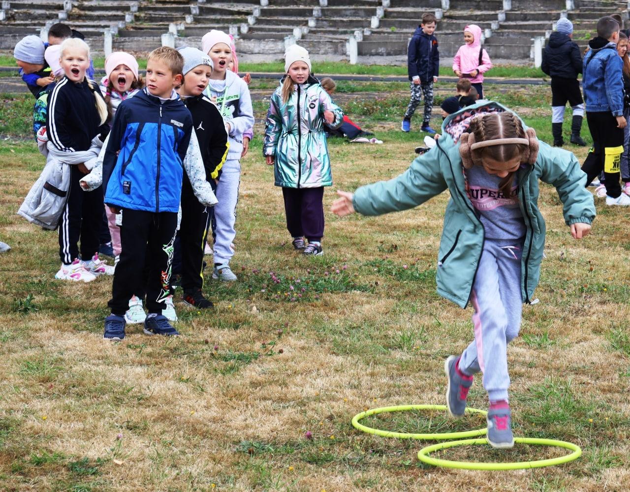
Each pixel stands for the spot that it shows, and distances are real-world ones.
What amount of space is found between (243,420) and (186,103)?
9.50ft

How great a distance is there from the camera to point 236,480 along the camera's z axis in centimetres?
400

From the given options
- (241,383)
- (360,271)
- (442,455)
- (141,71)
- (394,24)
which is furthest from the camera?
(394,24)

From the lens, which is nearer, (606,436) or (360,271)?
(606,436)

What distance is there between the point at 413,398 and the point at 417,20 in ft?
121

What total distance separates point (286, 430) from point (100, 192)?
3.96 m

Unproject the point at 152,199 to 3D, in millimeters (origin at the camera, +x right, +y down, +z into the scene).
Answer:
(-1106, -320, 5758)

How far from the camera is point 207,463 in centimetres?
416

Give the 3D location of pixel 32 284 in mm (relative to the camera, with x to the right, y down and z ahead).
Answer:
(-2478, 334, 7402)

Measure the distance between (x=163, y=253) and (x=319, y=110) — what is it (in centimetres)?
300

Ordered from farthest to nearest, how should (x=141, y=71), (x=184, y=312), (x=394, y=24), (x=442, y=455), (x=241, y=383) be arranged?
(x=394, y=24) > (x=141, y=71) > (x=184, y=312) > (x=241, y=383) > (x=442, y=455)

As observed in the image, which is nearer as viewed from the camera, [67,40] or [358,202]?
[358,202]

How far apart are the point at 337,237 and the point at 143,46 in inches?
1164

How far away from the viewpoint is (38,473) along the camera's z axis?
401cm

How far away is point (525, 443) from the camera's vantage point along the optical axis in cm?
441

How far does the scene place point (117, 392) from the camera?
502cm

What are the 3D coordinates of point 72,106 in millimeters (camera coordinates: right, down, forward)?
(-2003, -1155, 6965)

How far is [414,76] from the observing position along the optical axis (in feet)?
55.0

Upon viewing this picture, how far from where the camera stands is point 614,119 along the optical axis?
10.1 metres

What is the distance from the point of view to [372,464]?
13.8 ft

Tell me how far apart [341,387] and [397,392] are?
1.14 feet

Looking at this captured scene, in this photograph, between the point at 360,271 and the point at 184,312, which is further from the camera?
the point at 360,271

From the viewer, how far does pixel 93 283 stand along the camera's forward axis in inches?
294
